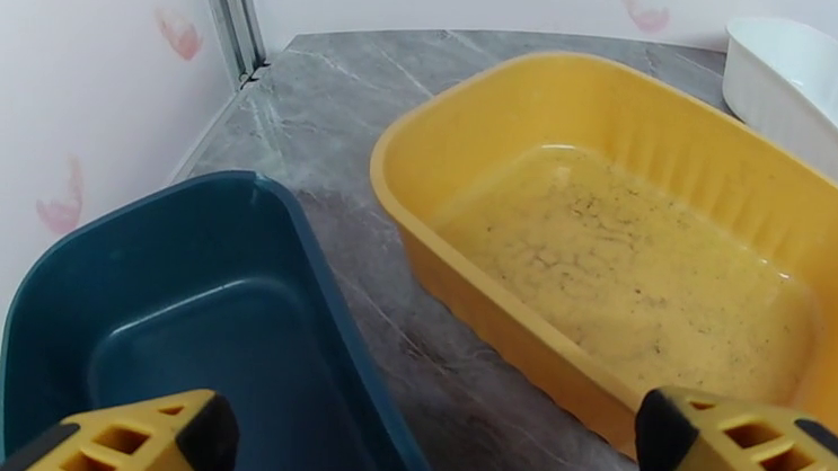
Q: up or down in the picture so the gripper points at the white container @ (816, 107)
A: Up
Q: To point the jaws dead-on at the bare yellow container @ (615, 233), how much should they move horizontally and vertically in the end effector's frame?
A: 3.6 inches right, 1.8 inches down
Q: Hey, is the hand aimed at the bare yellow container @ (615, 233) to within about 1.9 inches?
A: Nope
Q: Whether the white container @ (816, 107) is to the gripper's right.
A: Yep
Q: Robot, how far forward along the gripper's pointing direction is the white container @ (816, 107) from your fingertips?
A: 6.1 inches
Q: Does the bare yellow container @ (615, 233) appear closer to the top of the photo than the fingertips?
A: Yep
